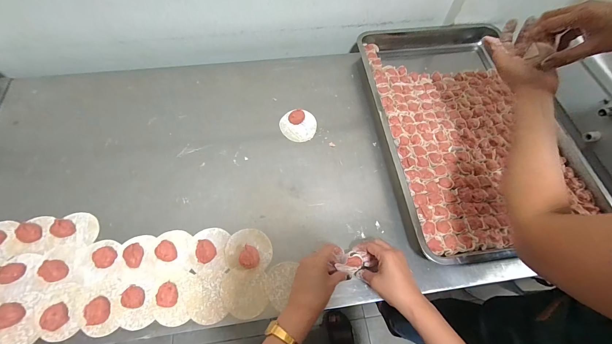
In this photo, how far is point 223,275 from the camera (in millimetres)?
490

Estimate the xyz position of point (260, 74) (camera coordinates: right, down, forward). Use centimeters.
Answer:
(-11.6, -25.1, 71.5)

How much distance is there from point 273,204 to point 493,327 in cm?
47.9

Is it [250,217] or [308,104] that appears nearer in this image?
[250,217]

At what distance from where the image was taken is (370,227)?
54.0 cm

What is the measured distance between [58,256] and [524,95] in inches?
32.35

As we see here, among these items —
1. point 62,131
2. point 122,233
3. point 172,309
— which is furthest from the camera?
point 62,131

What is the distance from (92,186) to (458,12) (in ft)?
3.124

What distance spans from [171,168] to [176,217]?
0.376 feet

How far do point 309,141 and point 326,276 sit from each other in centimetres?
29.9

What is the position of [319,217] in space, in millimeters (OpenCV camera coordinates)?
(26, 89, 543)

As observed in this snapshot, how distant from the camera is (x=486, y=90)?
672mm

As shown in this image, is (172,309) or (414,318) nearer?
(414,318)

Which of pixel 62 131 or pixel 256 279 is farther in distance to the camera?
pixel 62 131

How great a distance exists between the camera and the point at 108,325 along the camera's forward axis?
0.447 meters

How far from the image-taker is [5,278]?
1.535 feet

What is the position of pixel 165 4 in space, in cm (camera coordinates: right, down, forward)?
(-33.4, -40.0, 66.3)

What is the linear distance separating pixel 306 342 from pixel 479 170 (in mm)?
963

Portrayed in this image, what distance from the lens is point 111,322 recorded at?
0.450 metres

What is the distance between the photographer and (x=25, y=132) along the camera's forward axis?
619mm

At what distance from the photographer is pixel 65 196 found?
551 millimetres

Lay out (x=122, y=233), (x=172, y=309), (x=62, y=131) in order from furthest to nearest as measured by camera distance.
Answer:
(x=62, y=131) > (x=122, y=233) > (x=172, y=309)

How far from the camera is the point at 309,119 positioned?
2.118 feet
